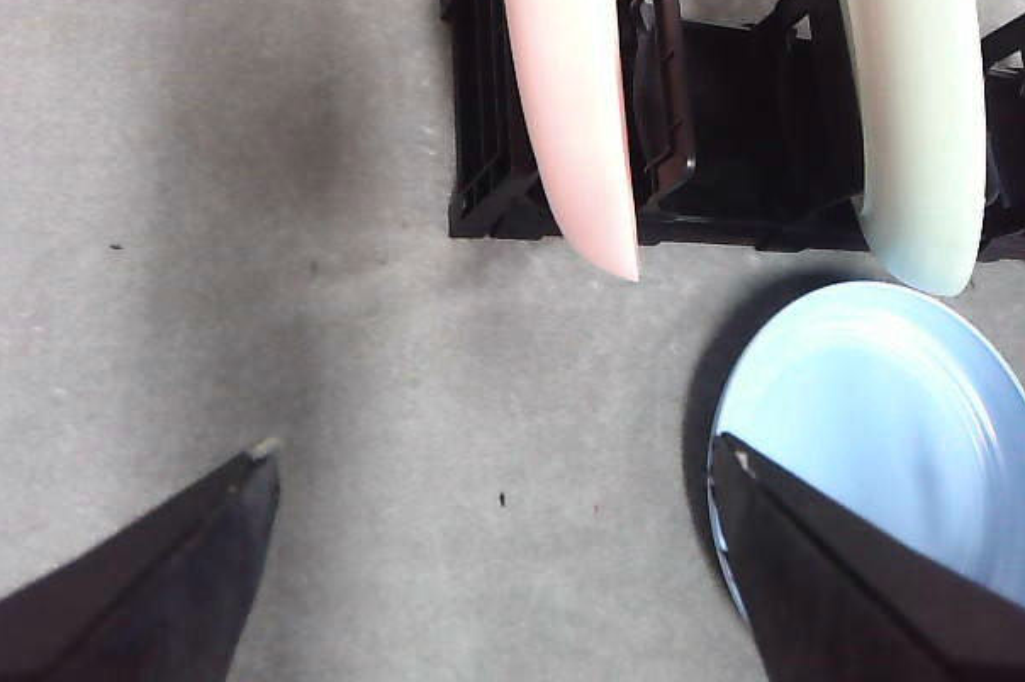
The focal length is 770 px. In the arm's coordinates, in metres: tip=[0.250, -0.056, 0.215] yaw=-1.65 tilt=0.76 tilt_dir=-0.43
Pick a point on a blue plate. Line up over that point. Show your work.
Blue plate: at (866, 389)
Spot straight below the gripper: (345, 513)
Error right in the image ≈ 0.251 m
Error up in the image ≈ 0.061 m
Image right, in the arm's axes = (cos(yaw), sin(yaw)) = (cos(-1.65), sin(-1.65)) = (-0.079, -0.997)
Image up, in the arm's axes = (-sin(yaw), cos(yaw)) = (0.997, -0.079)
Move = error right × image right + error up × image up = 0.251 × (-0.079, -0.997) + 0.061 × (0.997, -0.079) = (0.041, -0.255) m
New position = tip + move = (0.250, -0.056) + (0.041, -0.255) = (0.291, -0.311) m
Length of the move = √(0.041² + (-0.255)²) = 0.258 m
Lined up before moving (within 0.02 m)? 0.258 ≥ 0.02, so no
